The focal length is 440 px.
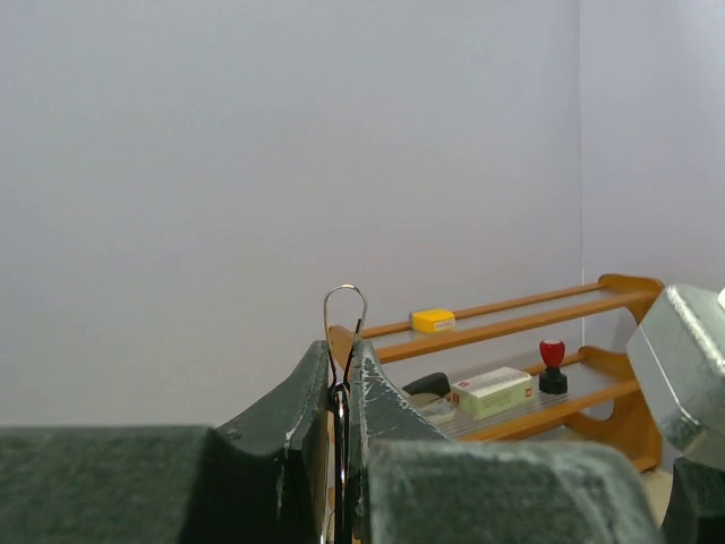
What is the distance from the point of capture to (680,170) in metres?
0.663

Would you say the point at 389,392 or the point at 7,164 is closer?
the point at 389,392

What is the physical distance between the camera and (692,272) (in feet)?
2.191

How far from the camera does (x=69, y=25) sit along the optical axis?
510mm

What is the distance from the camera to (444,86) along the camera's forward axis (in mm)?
704

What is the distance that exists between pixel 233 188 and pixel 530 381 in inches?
19.64

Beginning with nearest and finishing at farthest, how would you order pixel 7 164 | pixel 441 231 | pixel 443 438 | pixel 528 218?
1. pixel 443 438
2. pixel 7 164
3. pixel 441 231
4. pixel 528 218

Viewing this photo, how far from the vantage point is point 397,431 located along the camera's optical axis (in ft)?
0.250

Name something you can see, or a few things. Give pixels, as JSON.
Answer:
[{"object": "keyring", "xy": [344, 297]}]

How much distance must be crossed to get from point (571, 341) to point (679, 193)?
1.050 feet

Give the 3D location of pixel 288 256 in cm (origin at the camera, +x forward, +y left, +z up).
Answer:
(63.0, 11.4, 2.7)

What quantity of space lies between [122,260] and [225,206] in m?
0.144

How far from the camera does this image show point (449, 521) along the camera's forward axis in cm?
3.0

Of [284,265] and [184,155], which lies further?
[284,265]

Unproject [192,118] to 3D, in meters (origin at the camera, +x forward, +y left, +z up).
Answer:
(0.567, 0.228, 0.204)

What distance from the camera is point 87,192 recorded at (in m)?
0.529

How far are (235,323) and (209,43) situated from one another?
370 millimetres

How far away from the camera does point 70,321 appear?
53.2 centimetres
